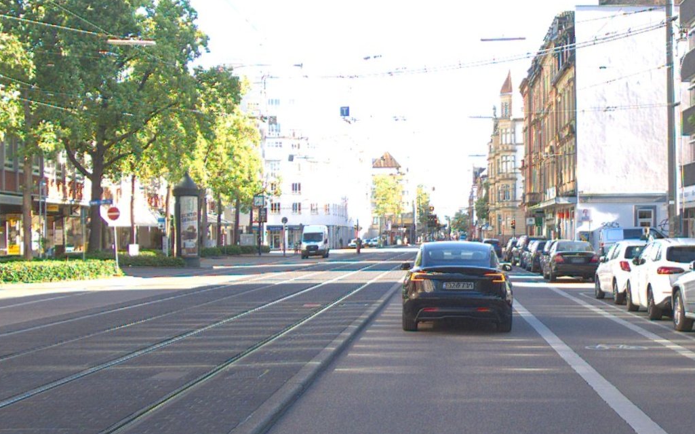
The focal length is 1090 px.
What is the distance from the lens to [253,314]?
21.5 m

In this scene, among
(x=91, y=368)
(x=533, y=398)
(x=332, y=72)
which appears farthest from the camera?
(x=332, y=72)

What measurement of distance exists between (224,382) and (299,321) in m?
7.51

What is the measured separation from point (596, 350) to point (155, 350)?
243 inches

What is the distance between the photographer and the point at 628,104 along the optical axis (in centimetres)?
6973

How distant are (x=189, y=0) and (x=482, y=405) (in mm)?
53984

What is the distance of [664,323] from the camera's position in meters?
19.0

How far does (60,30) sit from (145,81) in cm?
945

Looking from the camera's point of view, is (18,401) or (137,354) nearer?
(18,401)

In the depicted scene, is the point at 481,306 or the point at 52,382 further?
the point at 481,306

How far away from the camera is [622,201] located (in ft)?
229

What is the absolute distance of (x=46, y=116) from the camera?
181 feet

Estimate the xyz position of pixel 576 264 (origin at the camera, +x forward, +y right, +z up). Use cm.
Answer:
(3904, 829, -166)

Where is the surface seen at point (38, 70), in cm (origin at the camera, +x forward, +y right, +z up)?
(5438, -1458, 666)

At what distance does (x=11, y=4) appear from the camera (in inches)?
2070

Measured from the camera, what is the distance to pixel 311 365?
1292 centimetres

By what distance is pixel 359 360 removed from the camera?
1409 cm

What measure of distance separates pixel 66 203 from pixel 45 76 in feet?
90.9

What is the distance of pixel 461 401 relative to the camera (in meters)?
10.6

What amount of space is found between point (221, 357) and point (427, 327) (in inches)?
202

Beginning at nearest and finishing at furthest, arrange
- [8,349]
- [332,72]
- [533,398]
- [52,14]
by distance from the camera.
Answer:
[533,398] < [8,349] < [332,72] < [52,14]

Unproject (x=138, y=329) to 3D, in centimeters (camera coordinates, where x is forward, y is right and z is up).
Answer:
(1885, -347, -180)

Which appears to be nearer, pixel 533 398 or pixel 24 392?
pixel 533 398
